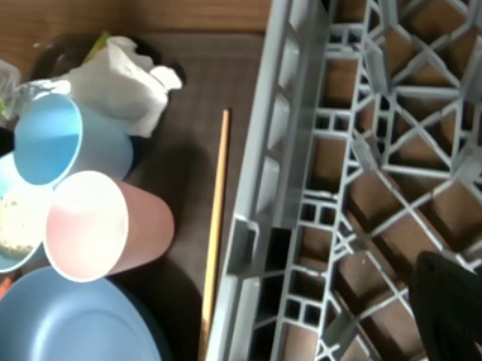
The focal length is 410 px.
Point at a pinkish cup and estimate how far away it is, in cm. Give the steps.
Position in the image: (109, 223)
Endpoints: (48, 216), (166, 248)
Apparent span = √((166 - 48)² + (248 - 216)²) = 122 px
True span ≈ 9.5 cm
Distance = focal length × true span / apparent span = 410 × 9.5 / 122 = 31.9 cm
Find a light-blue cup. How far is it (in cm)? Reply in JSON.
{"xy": [61, 128], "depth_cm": 35.4}
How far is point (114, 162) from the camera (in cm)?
34.8
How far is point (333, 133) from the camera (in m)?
0.29
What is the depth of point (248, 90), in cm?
34.6
